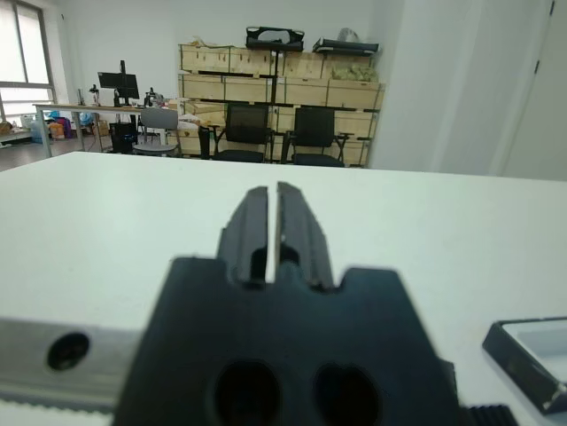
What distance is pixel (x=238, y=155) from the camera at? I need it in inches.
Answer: 94.1
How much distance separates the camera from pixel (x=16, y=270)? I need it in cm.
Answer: 21.9
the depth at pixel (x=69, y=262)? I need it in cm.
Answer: 23.5
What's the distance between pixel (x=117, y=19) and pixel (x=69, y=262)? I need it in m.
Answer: 4.117
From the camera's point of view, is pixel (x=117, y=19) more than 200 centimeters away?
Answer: Yes.
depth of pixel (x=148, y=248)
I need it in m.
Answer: 0.264
